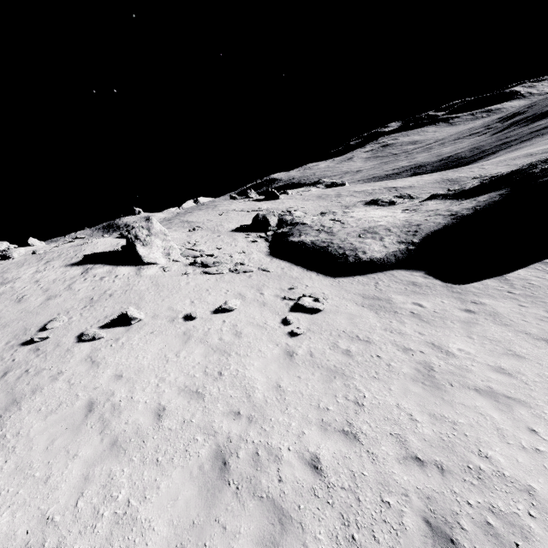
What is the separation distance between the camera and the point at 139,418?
23.5ft

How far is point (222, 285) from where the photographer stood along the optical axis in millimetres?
16016

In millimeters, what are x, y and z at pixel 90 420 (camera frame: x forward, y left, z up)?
(7184, 4815, -3850)

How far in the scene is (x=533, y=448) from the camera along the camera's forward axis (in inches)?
214

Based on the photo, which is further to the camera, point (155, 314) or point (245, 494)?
point (155, 314)

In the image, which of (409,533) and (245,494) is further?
(245,494)

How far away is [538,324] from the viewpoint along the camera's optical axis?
9.62 meters

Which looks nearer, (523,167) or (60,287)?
(60,287)

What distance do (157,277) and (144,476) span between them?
498 inches

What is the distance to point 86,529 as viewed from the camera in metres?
4.95

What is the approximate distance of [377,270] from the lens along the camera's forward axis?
57.5 ft

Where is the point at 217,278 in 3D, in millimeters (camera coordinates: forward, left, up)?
(17047, 3489, -293)

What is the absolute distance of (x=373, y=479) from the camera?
5285mm

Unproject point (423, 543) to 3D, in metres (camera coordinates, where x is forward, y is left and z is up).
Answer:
(4.30, -2.35, -4.23)

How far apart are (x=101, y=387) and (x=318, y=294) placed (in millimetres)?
9698

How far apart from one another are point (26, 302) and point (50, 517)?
12.8m

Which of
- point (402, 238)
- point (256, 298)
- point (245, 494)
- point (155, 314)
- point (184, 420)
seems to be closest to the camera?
point (245, 494)

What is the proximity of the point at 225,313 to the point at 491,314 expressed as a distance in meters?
10.9

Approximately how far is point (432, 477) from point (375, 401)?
6.73ft

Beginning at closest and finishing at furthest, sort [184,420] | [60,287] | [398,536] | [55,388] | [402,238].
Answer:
[398,536]
[184,420]
[55,388]
[60,287]
[402,238]

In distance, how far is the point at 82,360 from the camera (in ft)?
31.5

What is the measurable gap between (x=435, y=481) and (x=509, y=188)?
74.8ft

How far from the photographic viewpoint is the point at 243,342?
1040 centimetres
